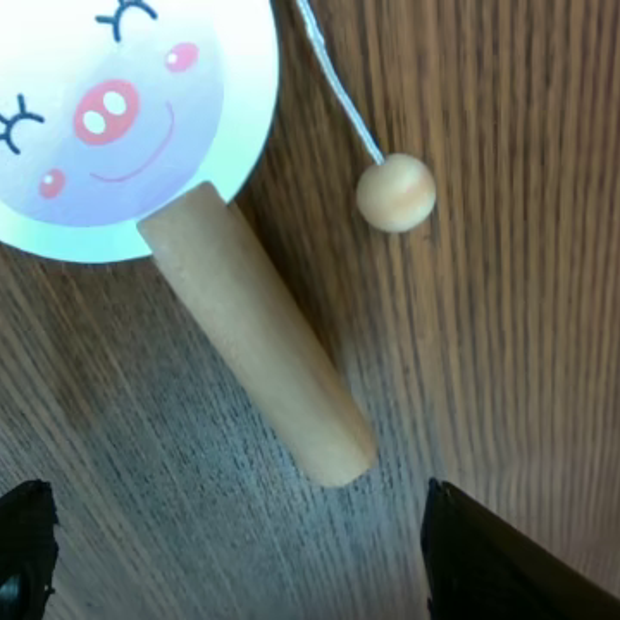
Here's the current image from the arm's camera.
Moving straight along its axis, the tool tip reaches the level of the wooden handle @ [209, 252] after 0.6 cm.
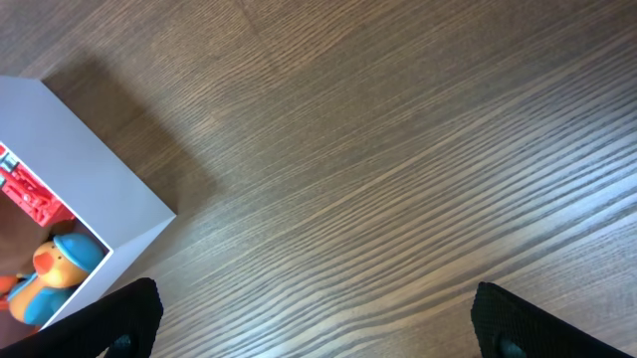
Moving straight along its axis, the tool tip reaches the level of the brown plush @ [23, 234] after 17.1 cm.
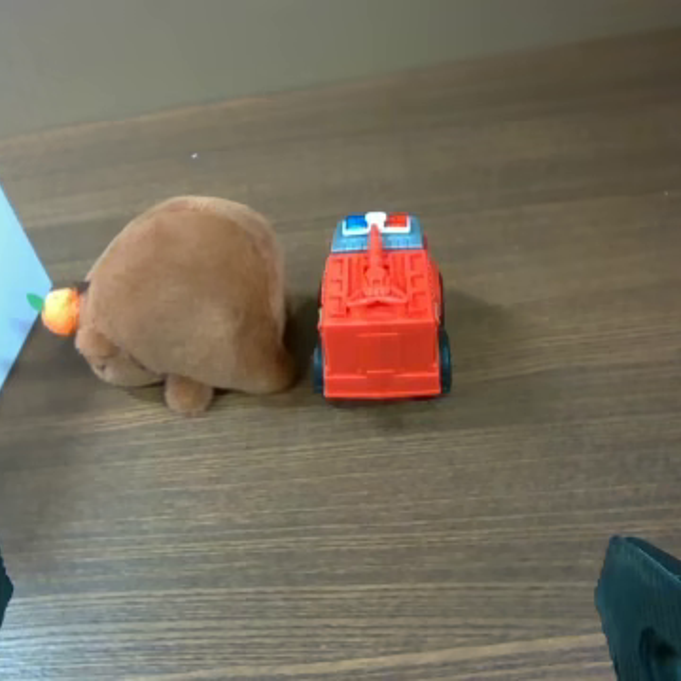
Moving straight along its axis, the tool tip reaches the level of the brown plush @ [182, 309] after 17.8 cm.
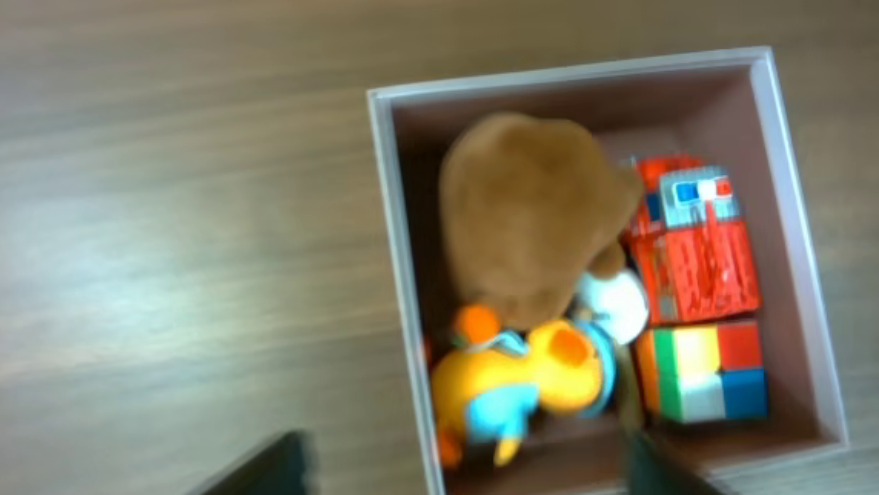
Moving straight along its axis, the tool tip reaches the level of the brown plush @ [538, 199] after 14.9 cm.
